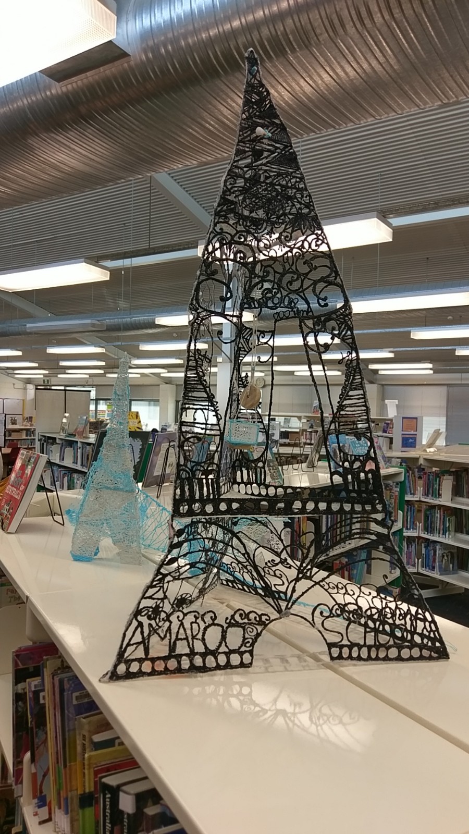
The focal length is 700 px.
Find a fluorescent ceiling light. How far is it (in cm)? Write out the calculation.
Position in the image: (334, 235)
Endpoints: (200, 255), (391, 227)
Apparent size = √((391 - 200)² + (255 - 227)²) = 193 px
True size ≈ 115.0 cm
Distance from the camera = focal length · true size / apparent size = 700 · 115.0 / 193 = 417.1 cm
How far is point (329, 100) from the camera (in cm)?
303.5
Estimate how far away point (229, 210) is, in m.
2.460
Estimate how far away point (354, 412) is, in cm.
244.1
